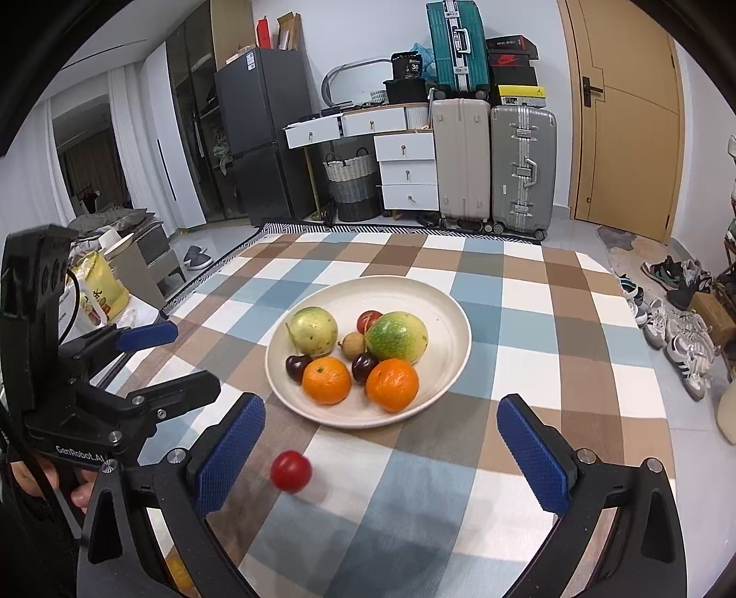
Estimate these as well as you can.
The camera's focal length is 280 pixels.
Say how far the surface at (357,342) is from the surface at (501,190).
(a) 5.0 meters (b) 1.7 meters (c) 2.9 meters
b

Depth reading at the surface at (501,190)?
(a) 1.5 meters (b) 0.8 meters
a

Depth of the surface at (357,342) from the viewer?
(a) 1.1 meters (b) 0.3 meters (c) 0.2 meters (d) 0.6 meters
b

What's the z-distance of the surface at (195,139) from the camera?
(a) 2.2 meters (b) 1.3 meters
a

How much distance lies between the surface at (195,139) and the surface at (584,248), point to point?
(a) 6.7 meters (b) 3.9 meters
b

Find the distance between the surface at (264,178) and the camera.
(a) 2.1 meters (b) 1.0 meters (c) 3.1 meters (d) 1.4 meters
a

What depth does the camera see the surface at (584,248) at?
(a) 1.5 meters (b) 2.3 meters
a

